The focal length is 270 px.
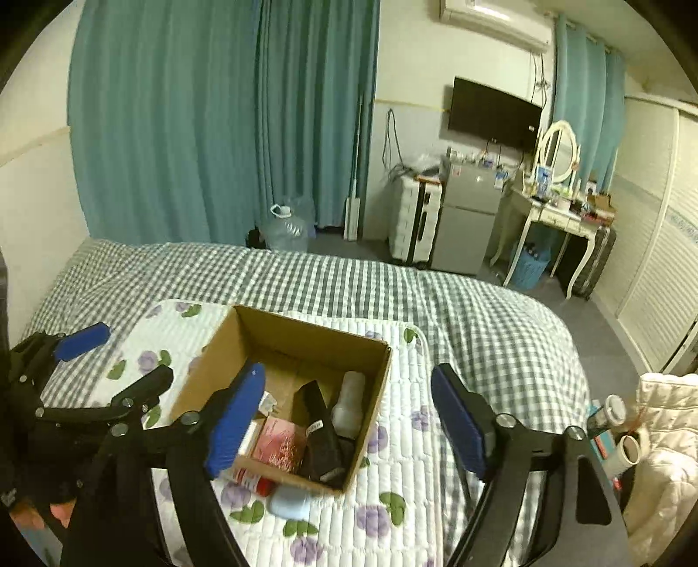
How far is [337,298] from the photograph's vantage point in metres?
0.52

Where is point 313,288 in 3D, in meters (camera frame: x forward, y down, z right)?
(0.545, -0.010, -0.070)

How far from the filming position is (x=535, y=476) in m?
0.21

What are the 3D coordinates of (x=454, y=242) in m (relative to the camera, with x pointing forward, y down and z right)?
(1.785, -0.361, 0.750)

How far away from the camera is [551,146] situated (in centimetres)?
144.3

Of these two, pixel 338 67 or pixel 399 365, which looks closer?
pixel 399 365

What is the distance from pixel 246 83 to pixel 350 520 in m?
2.41

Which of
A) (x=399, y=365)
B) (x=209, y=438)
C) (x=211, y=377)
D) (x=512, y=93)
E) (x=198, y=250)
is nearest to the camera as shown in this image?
(x=209, y=438)

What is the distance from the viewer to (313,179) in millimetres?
2110

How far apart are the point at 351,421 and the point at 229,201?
6.008 ft

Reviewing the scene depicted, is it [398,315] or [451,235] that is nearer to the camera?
[398,315]

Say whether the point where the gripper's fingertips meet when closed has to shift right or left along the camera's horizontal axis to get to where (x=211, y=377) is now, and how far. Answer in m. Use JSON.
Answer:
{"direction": "left", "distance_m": 0.189}

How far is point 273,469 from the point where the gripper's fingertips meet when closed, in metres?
0.22

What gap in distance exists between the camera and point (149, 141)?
0.88 metres

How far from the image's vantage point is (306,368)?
0.41 m

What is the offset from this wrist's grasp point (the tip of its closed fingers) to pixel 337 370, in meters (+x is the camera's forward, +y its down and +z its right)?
(0.277, 0.083, -0.019)

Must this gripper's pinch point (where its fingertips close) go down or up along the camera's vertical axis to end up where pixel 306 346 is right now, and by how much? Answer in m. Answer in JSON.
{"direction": "down", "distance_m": 0.040}

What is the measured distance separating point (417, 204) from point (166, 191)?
1503 mm

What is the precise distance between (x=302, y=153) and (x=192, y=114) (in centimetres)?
104.8

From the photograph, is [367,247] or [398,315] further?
[367,247]

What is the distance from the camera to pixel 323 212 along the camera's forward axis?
2.25 m

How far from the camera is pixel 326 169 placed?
2.04 metres

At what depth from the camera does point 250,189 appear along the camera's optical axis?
6.641 ft

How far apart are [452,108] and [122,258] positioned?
2107 millimetres

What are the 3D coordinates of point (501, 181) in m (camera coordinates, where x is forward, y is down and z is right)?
(1.496, -0.758, 1.035)

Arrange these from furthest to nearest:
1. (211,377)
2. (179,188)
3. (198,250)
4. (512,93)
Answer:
(512,93), (179,188), (198,250), (211,377)

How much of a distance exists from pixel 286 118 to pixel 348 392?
2.18m
